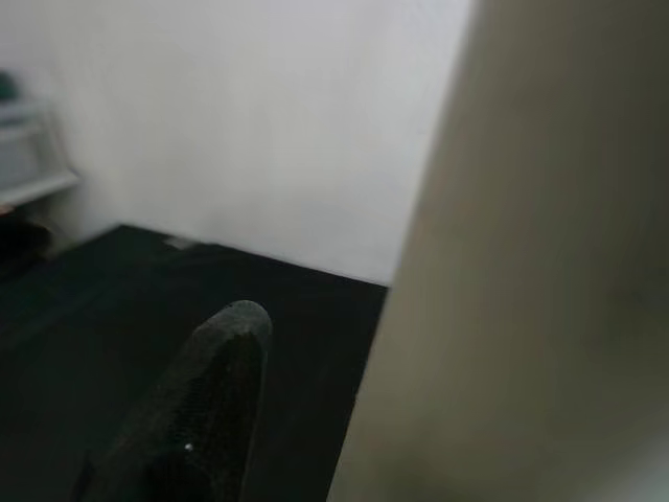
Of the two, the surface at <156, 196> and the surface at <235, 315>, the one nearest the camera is the surface at <235, 315>.
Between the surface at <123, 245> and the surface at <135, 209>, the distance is 8.5 centimetres.
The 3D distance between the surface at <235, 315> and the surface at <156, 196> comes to 83.4 centimetres.
